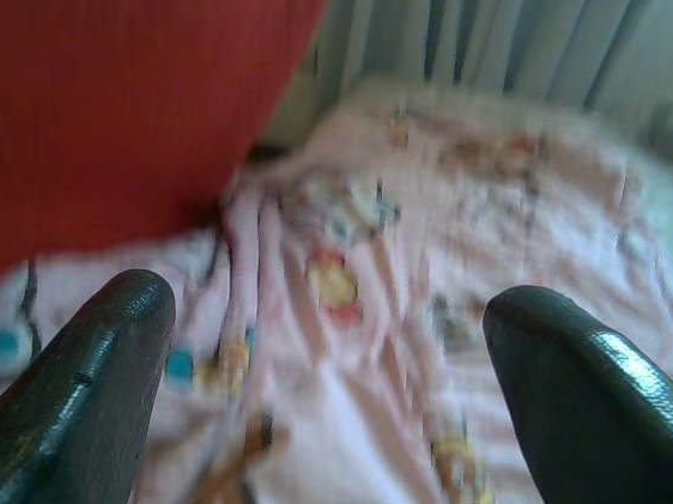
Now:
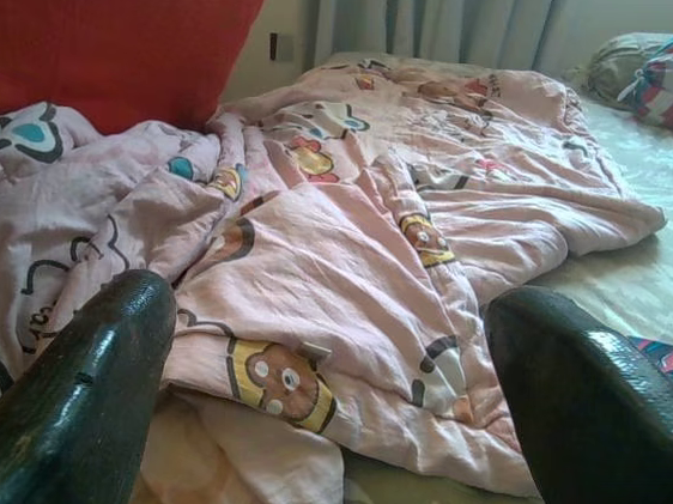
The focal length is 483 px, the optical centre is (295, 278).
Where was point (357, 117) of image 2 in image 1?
[387, 203]
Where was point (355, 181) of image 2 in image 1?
[380, 356]
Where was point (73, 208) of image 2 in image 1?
hidden
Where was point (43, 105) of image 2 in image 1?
[21, 291]
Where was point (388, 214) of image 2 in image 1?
[418, 428]
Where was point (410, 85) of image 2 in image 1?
[448, 142]
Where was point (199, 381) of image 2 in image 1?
out of view
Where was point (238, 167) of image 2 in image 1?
[248, 334]
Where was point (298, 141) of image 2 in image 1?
[320, 254]
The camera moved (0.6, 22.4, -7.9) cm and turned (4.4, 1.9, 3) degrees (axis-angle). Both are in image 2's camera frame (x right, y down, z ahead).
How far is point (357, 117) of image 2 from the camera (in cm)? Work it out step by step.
In image 1: (387, 203)
Lens distortion: small
With the camera's turn undone = (387, 203) rotated by (-4.4, -1.9, -3) degrees = (367, 237)
Disparity in y = 237 − 117 = 120 px
Pixels from centre = 237 − 278 = -41 px
Depth = (focal length × move down − pixels from centre × move ahead) / disparity = (483 × 22.4 − (-41) × (-7.9)) / 120 = (10819.2 − 323.9) / 120 = 10495.3 / 120 = 87.5 cm
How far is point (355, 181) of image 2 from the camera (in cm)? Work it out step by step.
In image 1: (380, 356)
Lens distortion: small
With the camera's turn undone = (380, 356) rotated by (-4.4, -1.9, -3) degrees = (370, 390)
Disparity in y = 390 − 181 = 209 px
Pixels from centre = 390 − 278 = 112 px
Depth = (focal length × move down − pixels from centre × move ahead) / disparity = (483 × 22.4 − 112 × (-7.9)) / 209 = (10819.2 − (-884.8)) / 209 = 11704 / 209 = 56.0 cm
